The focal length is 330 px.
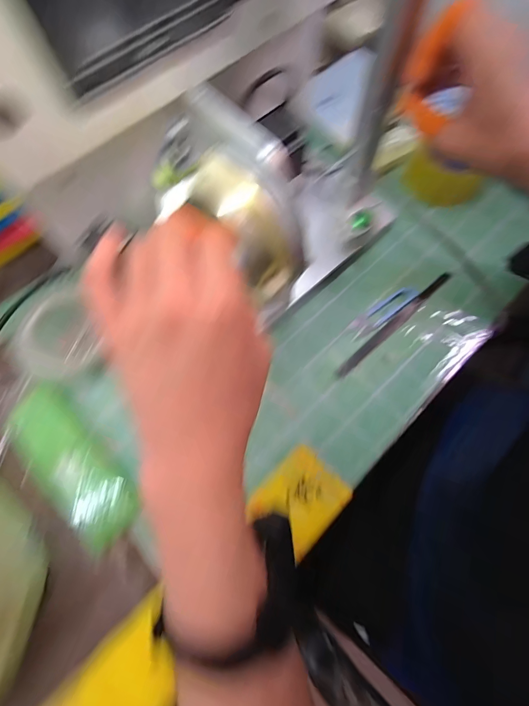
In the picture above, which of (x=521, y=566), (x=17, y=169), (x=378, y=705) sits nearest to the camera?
(x=17, y=169)

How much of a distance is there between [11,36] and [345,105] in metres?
0.488

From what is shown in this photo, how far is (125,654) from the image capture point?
1.002 feet

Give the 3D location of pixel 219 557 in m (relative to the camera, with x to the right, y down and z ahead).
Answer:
(-0.026, 0.118, 0.193)

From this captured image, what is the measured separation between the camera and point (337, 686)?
33.0 cm

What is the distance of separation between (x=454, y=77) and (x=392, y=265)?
194 millimetres

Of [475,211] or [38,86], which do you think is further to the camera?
[475,211]

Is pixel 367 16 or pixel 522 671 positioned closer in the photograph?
pixel 522 671

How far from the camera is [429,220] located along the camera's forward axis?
44.1cm

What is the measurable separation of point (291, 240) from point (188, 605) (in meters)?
0.243

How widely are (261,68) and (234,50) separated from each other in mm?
53

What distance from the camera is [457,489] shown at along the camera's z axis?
41.7cm

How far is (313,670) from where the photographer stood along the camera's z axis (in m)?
0.332

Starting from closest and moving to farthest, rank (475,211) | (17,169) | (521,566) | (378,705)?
(17,169)
(378,705)
(521,566)
(475,211)

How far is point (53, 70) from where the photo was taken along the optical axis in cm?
20.6

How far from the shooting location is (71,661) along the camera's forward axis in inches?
11.60

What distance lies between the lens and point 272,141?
0.760 ft

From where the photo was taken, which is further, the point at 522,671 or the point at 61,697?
the point at 522,671

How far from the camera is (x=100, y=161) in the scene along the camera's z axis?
304 mm

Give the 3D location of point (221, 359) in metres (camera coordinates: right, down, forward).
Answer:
(-0.022, 0.003, 0.173)

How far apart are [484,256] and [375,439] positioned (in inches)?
10.59

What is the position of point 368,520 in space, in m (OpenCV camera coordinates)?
(0.133, 0.212, 0.426)

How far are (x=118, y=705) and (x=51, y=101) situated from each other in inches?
18.62
